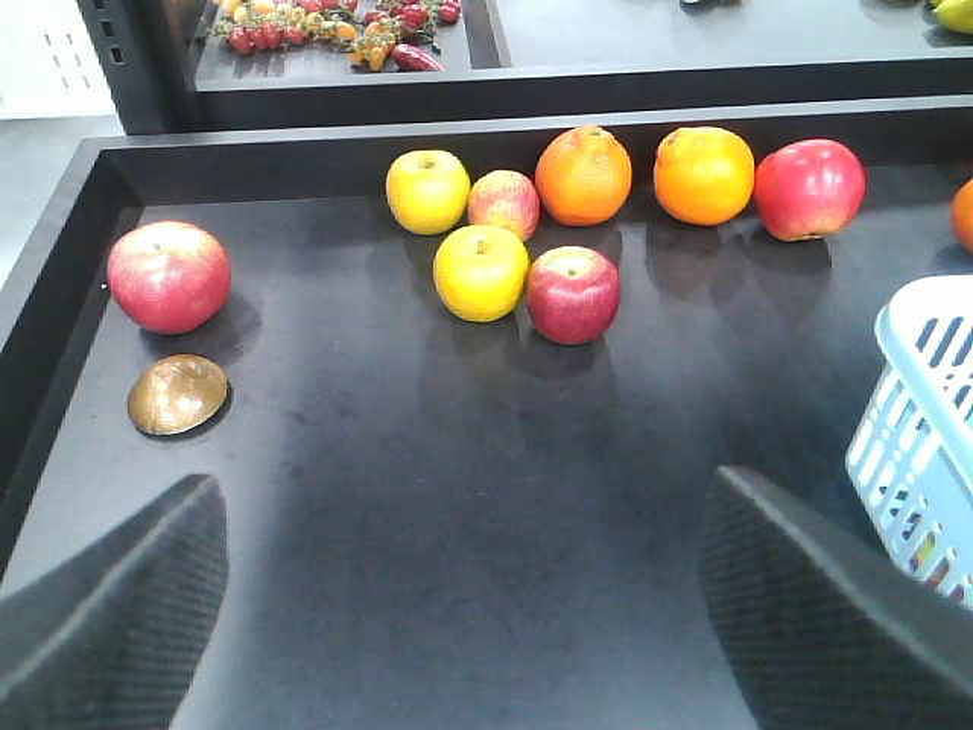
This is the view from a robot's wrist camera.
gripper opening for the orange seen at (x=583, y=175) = 86 millimeters
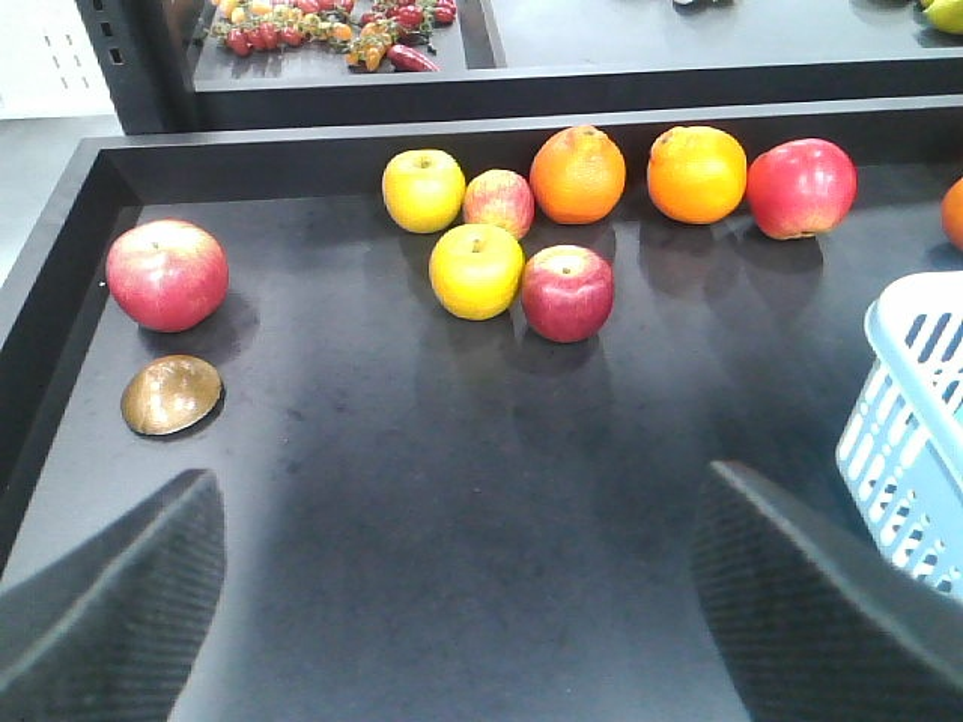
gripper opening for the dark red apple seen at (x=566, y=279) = 73 millimeters
